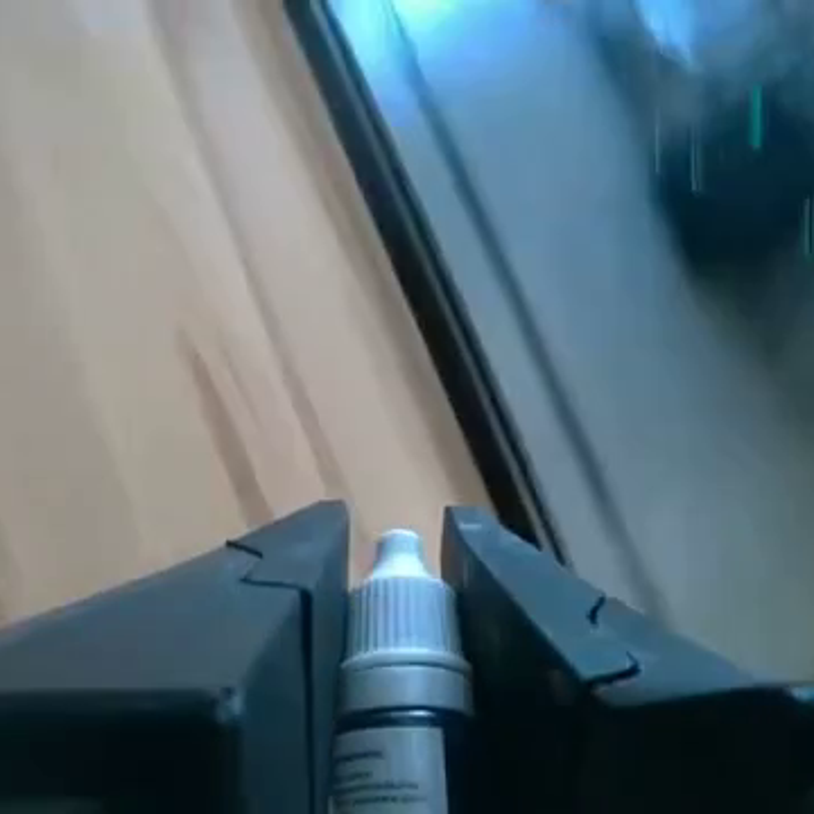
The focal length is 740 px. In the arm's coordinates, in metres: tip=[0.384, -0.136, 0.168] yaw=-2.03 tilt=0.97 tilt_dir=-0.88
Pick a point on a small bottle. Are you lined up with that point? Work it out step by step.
Small bottle: pixel (405, 708)
Spot straight below the gripper: (90, 683)
Error right in the image ~ -0.011 m (measured parallel to the ground, though from here the point appears right of the landing spot)
Error up in the image ~ -0.027 m
Image right, in the arm's axes = (cos(yaw), sin(yaw)) = (cos(-2.03), sin(-2.03)) = (-0.443, -0.896)
Image up, in the arm's axes = (-sin(yaw), cos(yaw)) = (0.896, -0.443)
Move = error right * image right + error up * image up = -0.011 * (-0.443, -0.896) + (-0.027) * (0.896, -0.443) = (-0.019, 0.022) m
Target = tip + move = (0.384, -0.136) + (-0.019, 0.022) = (0.365, -0.114) m
Length of the move = sqrt((-0.019)**2 + 0.022**2) = 0.029 m
Lined up (within 0.02 m)? 0.029 >= 0.02, so no
